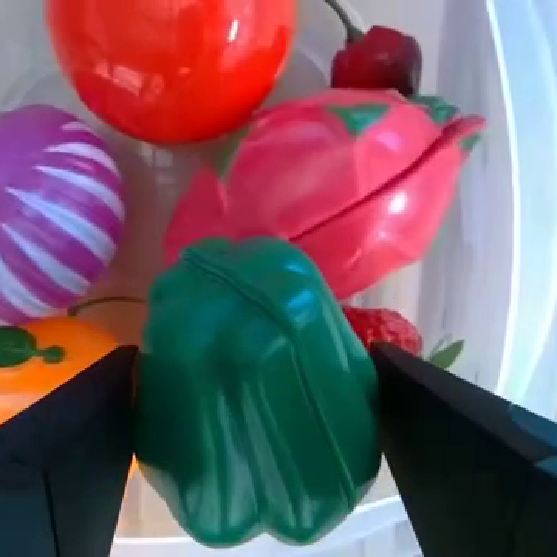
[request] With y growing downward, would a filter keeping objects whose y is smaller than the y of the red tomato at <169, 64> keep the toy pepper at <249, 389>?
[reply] no
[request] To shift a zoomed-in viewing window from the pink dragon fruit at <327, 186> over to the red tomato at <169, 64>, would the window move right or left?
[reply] left
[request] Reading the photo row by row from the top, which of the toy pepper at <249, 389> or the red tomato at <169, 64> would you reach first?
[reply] the red tomato
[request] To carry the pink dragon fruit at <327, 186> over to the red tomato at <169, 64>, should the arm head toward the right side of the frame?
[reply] no
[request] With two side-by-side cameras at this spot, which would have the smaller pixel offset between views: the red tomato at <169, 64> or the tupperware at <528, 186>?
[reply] the tupperware
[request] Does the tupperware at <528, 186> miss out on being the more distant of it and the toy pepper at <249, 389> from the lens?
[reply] no
